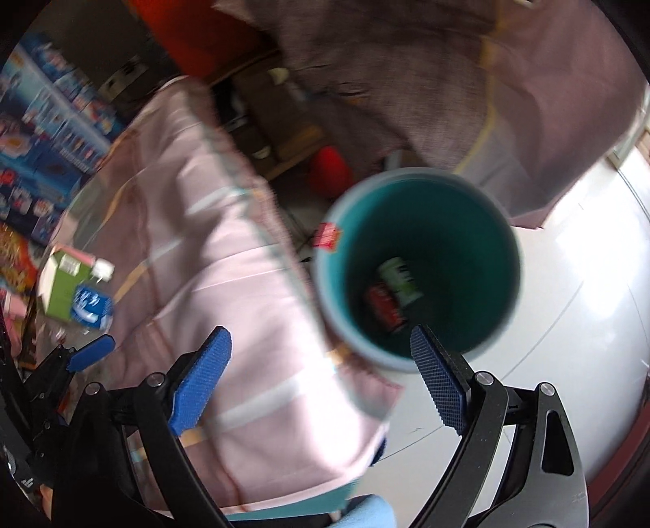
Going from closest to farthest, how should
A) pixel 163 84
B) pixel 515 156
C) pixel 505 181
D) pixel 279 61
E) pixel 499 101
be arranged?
pixel 499 101, pixel 515 156, pixel 505 181, pixel 279 61, pixel 163 84

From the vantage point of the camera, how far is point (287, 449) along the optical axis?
0.479 feet

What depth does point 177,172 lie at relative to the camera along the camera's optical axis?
26.2cm

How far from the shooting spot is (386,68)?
0.916ft

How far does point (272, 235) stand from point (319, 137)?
56.4 centimetres

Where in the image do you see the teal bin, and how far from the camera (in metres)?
(419,264), 0.417 metres

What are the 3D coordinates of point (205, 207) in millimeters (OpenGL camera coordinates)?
(-120, 56, -235)

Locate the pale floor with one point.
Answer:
(569, 309)

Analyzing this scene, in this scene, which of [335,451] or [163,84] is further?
[163,84]

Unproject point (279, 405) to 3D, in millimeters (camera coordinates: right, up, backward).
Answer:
(-31, -106, -161)

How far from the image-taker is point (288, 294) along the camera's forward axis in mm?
213

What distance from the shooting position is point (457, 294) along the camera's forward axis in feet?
1.19

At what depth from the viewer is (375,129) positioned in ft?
0.96

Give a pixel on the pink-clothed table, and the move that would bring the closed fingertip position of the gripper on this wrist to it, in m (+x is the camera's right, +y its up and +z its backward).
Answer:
(228, 292), offset (-0.078, 0.011, -0.065)

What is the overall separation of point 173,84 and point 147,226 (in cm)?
30.7

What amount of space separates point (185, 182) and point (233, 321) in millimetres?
177

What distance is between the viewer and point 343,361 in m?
0.23

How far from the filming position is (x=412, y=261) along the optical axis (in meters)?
0.42

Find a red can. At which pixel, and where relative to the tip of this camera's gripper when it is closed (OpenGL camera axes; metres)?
(383,309), offset (0.108, -0.047, -0.297)

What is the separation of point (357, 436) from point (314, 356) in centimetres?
7.5

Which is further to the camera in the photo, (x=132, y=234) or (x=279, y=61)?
(x=279, y=61)
